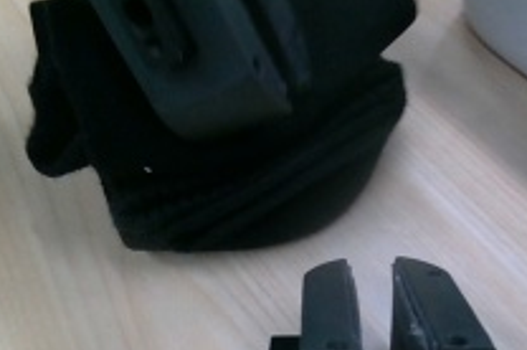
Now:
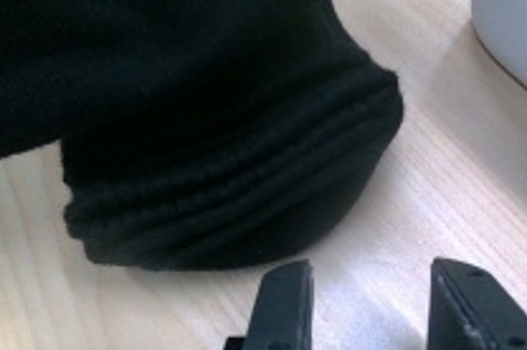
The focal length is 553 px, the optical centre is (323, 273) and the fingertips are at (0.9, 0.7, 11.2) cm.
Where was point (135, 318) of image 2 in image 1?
[164, 296]
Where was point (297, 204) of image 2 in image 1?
[317, 182]
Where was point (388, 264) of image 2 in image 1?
[390, 232]
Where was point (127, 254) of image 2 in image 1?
[163, 240]
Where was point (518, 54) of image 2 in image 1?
[507, 37]
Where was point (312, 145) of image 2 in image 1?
[328, 131]
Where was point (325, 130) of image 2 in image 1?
[338, 118]
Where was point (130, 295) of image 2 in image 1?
[157, 274]
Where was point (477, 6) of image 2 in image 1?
out of view
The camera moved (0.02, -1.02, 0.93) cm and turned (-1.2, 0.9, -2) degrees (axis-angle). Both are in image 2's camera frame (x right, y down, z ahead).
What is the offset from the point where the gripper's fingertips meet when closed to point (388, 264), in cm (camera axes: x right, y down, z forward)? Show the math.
In image 1: (390, 232)
Lens distortion: small
With the camera's turn undone = (390, 232) rotated by (1.2, -0.9, 2) degrees = (383, 223)
Disparity in y = 223 − 264 = -41 px
Pixels from centre = 223 − 273 = -50 px
Depth = (focal length × move down − pixels from centre × move ahead) ÷ disparity = (553 × (-1.02) − (-50) × 0.93) ÷ (-41) = (-564.06 − (-46.5)) ÷ (-41) = -517.56 ÷ (-41) = 12.6 cm
Right of the camera = (x − centre x) × depth ÷ focal length = (388 − 323) × 12.6 ÷ 553 = 1.5 cm
Down from the camera = (y − centre y) × depth ÷ focal length = (264 − 273) × 12.6 ÷ 553 = -0.2 cm
Offset = (right, down, depth) − fingertips = (1.5, -0.2, 12.6) − (0.9, 0.7, 11.2) = (0.6, -0.9, 1.4) cm
Between the fingers? no
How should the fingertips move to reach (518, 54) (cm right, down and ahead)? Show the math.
In image 1: (507, 37)
Lens distortion: small
With the camera's turn undone = (507, 37) rotated by (1.2, -0.9, 2) degrees = (507, 31)
Disparity in y = 31 − 54 = -23 px
Pixels from centre = 31 − 273 = -242 px
Depth = (focal length × move down − pixels from centre × move ahead) ÷ disparity = (553 × (-1.02) − (-242) × 0.93) ÷ (-23) = (-564.06 − (-225.06)) ÷ (-23) = -339 ÷ (-23) = 14.7 cm
Right of the camera = (x − centre x) × depth ÷ focal length = (518 − 323) × 14.7 ÷ 553 = 5.2 cm
Down from the camera = (y − centre y) × depth ÷ focal length = (54 − 273) × 14.7 ÷ 553 = -5.8 cm
Offset = (right, down, depth) − fingertips = (5.2, -5.8, 14.7) − (0.9, 0.7, 11.2) = (4.3, -6.5, 3.5) cm
Between the fingers? no
